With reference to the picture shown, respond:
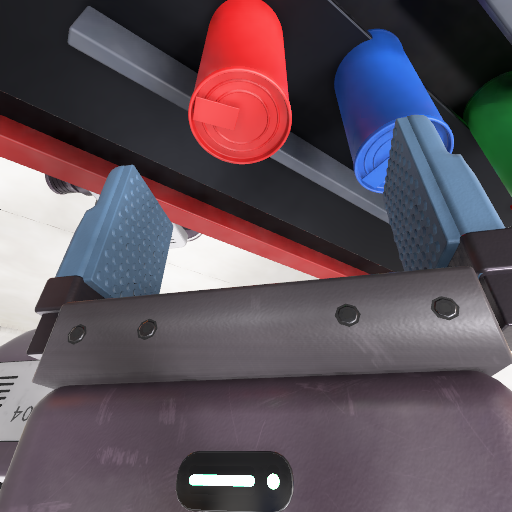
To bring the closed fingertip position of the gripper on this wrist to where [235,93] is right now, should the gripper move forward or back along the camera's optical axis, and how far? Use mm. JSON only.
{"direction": "forward", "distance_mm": 39}

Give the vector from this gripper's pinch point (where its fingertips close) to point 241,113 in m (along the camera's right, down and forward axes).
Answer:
(-0.011, -0.049, 0.048)

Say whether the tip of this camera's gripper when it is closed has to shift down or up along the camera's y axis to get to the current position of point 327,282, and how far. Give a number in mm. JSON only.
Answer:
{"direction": "down", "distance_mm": 36}

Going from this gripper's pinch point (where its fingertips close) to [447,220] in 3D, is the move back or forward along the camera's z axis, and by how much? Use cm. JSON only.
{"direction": "back", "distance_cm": 5.0}

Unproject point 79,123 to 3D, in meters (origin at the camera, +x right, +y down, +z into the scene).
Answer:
(-0.163, -0.122, 0.291)

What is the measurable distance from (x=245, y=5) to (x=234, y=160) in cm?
10.0

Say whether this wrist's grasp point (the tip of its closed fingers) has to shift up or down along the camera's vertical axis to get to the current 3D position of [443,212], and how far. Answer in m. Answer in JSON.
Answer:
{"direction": "down", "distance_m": 0.019}

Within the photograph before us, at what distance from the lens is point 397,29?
0.240 metres

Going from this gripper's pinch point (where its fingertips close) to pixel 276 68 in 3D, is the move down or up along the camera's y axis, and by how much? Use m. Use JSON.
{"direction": "up", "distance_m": 0.072}

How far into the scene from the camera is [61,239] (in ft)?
6.881

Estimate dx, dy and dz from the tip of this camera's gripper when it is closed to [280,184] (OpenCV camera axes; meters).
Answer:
(0.024, -0.049, 0.222)

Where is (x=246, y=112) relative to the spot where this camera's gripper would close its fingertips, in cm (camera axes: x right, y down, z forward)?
(-0.9, -5.0, 4.7)

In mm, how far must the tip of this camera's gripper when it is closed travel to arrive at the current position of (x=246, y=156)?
79

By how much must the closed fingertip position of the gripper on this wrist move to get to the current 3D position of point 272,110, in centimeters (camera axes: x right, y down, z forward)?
(0.6, -5.0, 4.6)

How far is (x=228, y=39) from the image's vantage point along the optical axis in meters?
0.175

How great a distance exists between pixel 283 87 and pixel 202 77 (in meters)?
0.043

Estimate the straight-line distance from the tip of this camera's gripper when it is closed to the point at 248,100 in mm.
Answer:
68

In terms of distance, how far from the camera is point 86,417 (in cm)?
6.1

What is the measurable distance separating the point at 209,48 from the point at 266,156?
2.70 inches

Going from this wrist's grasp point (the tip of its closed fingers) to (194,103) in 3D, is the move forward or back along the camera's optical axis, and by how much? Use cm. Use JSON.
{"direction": "forward", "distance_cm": 4.3}
